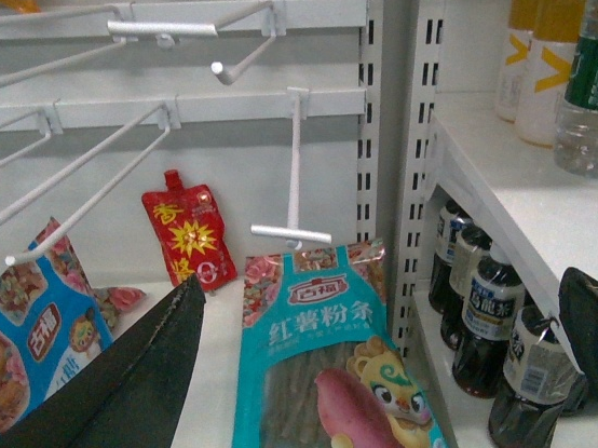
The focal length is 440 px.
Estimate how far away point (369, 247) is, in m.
0.62
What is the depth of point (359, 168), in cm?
58.3
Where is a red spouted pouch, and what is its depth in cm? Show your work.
Location: (185, 216)
Opposite edges: (160, 241), (221, 219)
Span in pixels = √((221 − 160)² + (241 − 219)²) = 65 px
Actual span ≈ 8.4 cm
Depth = focal length × actual span ÷ span in pixels = 440 × 8.4 ÷ 65 = 56.9 cm
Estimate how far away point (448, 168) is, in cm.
47.7
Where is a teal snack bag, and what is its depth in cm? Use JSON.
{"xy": [324, 378], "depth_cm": 41.9}
